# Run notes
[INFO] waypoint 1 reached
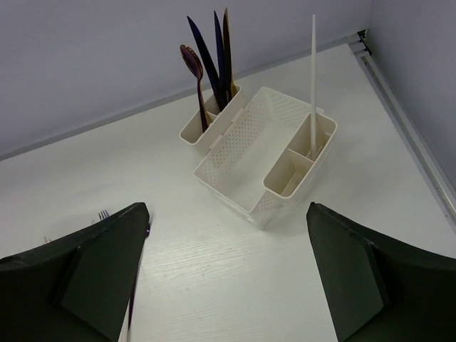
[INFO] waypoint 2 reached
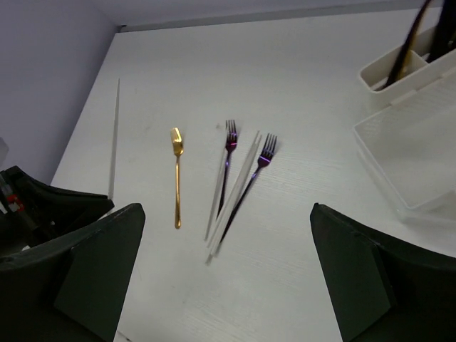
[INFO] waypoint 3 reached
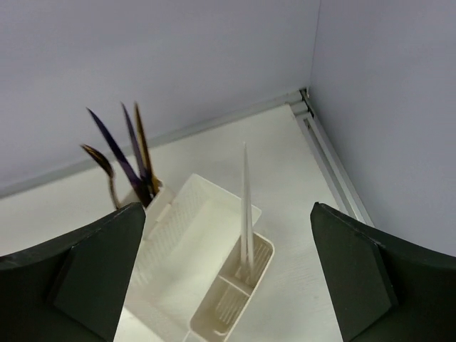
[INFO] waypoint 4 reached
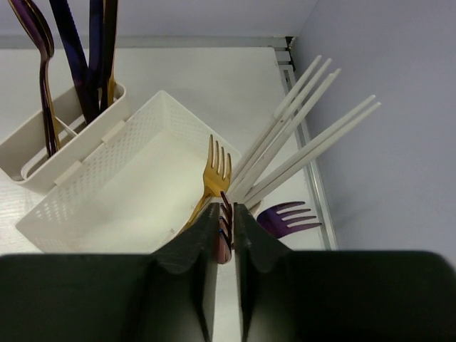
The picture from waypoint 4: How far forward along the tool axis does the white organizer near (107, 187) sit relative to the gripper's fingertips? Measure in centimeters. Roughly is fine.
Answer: approximately 14 cm
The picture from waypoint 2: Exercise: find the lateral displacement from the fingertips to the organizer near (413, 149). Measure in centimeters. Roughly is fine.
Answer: 27 cm right
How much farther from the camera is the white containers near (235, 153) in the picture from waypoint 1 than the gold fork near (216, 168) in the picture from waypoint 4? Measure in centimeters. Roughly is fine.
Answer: 33 cm
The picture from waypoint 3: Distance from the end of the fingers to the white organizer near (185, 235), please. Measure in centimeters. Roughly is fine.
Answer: approximately 35 cm
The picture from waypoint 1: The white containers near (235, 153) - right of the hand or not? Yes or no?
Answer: yes
